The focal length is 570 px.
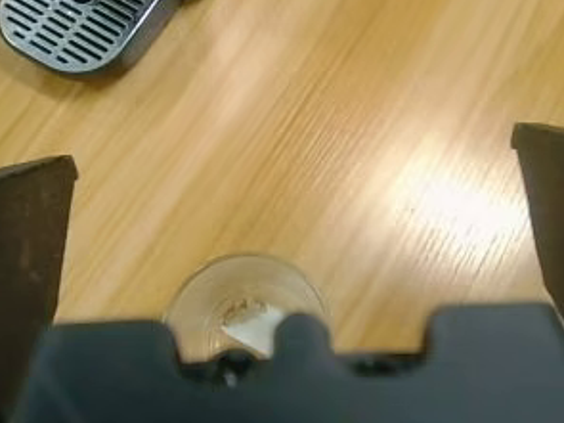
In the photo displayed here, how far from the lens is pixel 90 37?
0.330m

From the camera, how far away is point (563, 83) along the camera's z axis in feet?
1.142

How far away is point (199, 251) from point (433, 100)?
0.552ft

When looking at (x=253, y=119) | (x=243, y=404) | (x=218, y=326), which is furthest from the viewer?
(x=253, y=119)

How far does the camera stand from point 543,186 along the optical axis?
0.360 ft

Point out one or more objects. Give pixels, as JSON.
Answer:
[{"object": "glass", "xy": [245, 303]}]

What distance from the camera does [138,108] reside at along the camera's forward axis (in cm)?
34.8

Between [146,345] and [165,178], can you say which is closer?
[146,345]

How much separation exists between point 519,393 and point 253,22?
34.2cm

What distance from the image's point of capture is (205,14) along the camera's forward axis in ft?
1.189

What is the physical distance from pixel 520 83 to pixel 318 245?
0.534ft

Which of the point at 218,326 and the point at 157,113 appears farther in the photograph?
the point at 157,113

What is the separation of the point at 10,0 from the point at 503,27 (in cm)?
30.3

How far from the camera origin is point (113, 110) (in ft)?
1.140

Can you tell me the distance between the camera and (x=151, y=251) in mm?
327

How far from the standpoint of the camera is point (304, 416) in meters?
0.049

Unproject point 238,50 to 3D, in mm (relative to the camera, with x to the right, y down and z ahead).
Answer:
(-28, -101, 356)

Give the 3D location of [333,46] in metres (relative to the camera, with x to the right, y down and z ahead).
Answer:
(0.033, -0.104, 0.356)
